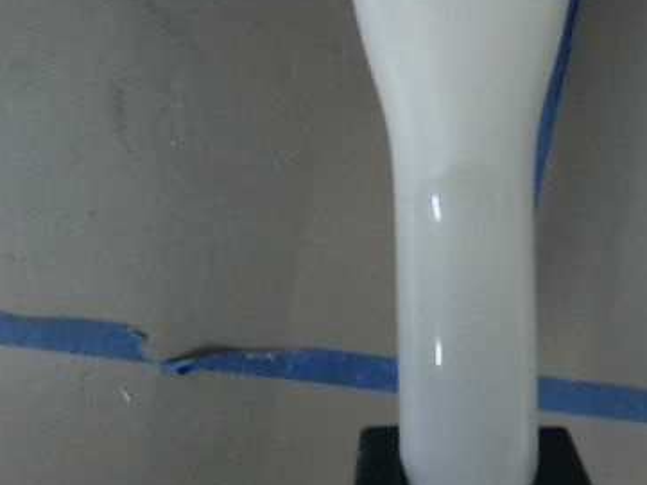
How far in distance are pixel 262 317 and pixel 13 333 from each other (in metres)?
0.061

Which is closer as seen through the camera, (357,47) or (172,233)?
(357,47)

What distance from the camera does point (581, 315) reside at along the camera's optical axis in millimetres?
200

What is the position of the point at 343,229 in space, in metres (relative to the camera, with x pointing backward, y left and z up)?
(-0.196, -0.005, 0.003)

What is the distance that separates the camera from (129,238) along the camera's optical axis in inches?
7.93

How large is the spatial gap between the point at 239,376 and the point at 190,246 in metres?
0.037

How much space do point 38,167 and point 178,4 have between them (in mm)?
51

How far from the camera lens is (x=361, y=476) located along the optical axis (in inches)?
5.54

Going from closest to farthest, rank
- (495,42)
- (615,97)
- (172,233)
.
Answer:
(495,42)
(615,97)
(172,233)

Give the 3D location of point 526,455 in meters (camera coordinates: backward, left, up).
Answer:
(-0.137, -0.033, -0.035)

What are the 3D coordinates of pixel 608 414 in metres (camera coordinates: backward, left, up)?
(-0.211, -0.073, -0.044)

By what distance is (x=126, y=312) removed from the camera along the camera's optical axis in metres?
0.209

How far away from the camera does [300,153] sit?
7.47 inches

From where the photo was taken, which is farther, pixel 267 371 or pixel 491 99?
pixel 267 371

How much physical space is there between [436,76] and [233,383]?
11.4cm

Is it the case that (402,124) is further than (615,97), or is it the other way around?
(615,97)

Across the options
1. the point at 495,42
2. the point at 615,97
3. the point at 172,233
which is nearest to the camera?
the point at 495,42

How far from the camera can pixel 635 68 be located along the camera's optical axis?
17.6 centimetres

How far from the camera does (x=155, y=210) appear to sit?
19.8cm

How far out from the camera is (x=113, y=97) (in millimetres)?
188

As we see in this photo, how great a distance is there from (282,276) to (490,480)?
3.23 inches

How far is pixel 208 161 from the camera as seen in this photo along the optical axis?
7.57 inches

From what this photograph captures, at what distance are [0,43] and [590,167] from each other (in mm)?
134
